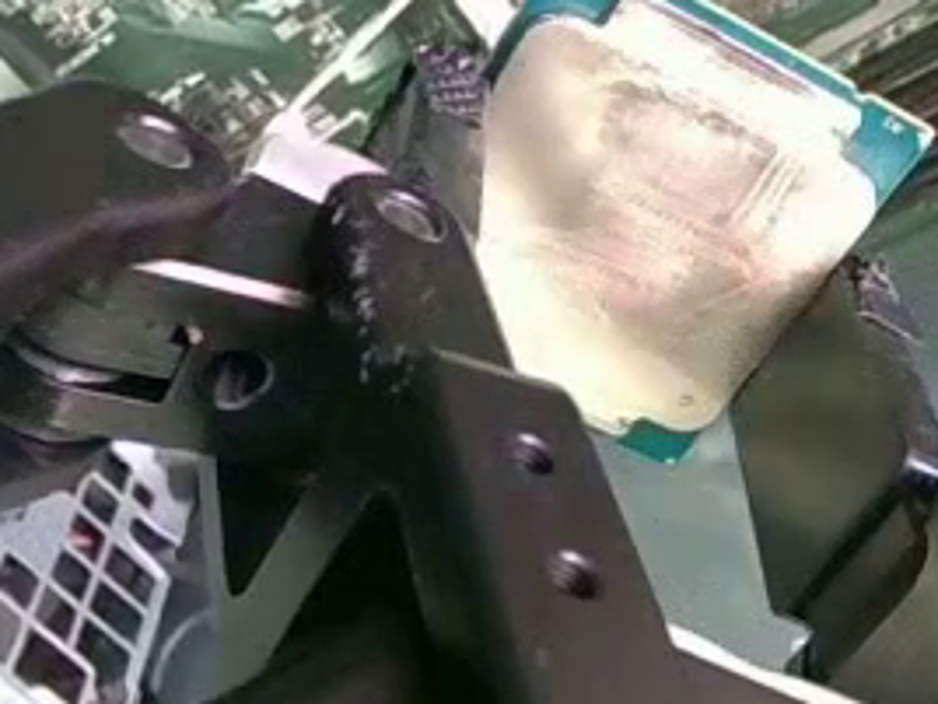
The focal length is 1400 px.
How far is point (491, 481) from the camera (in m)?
0.082
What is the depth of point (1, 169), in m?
0.092
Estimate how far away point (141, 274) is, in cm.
9.9
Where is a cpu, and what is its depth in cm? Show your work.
Pixel: (680, 197)
Edges: (486, 117), (804, 300)
Size in pixels = sqrt((804 - 486)**2 + (300 - 117)**2) = 367 px
Actual size ~ 4.1 cm
Depth = focal length * actual size / size in pixels = 1400 * 4.1 / 367 = 15.6 cm
